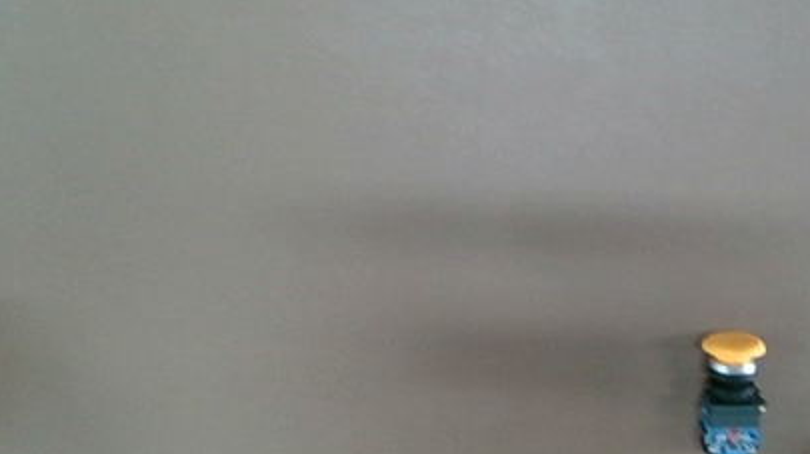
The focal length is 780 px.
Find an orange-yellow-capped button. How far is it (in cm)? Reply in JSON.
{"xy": [735, 349], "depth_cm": 48.3}
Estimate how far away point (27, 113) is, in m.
0.508
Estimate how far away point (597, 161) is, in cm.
49.4
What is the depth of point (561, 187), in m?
0.498
